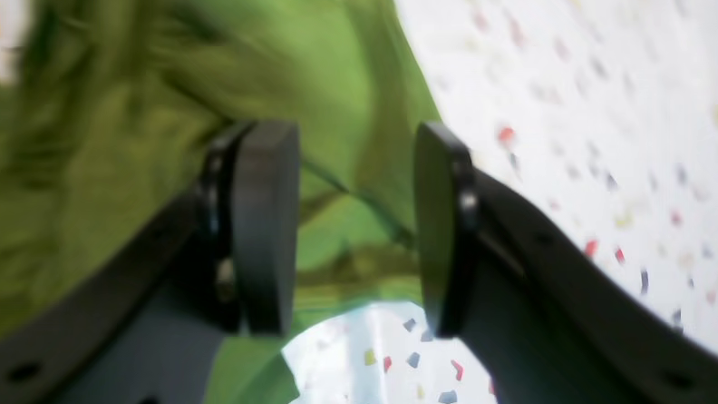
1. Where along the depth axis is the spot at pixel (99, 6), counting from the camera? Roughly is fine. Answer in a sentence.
Looking through the camera, the spot at pixel (99, 6) is about 23 cm away.
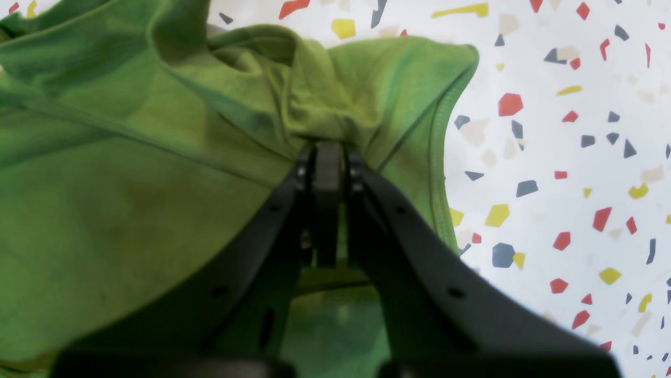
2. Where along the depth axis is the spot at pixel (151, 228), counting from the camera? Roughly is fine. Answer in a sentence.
Looking through the camera, the spot at pixel (151, 228) is about 14 cm away.
